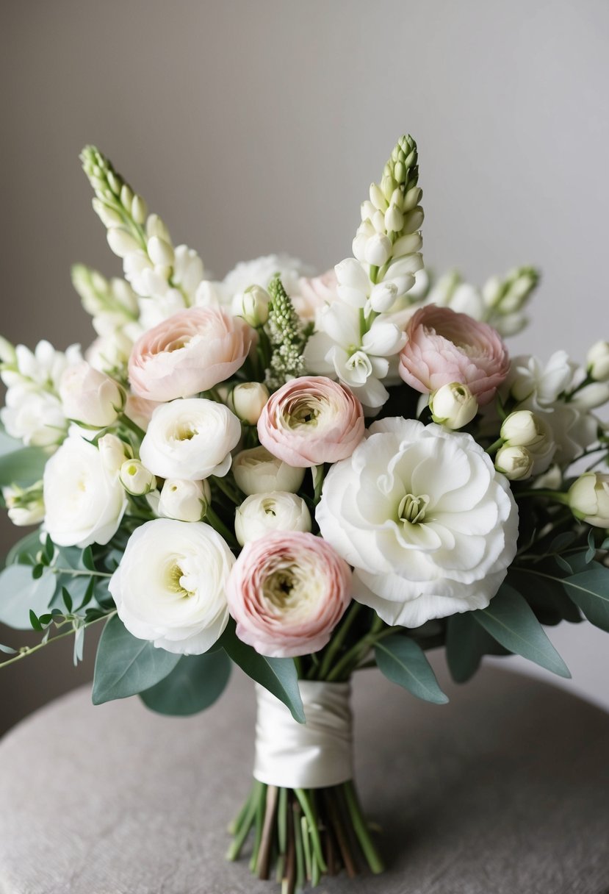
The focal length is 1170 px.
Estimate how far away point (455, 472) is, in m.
0.479
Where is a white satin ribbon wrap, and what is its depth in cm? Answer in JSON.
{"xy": [305, 740], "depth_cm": 56.0}
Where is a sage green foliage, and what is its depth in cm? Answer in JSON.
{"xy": [190, 685], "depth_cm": 61.1}
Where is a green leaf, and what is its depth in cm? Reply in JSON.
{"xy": [520, 629], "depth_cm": 51.1}
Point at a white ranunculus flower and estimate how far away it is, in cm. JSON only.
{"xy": [419, 521], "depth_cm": 49.0}
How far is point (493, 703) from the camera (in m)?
0.749
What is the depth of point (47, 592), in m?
0.565
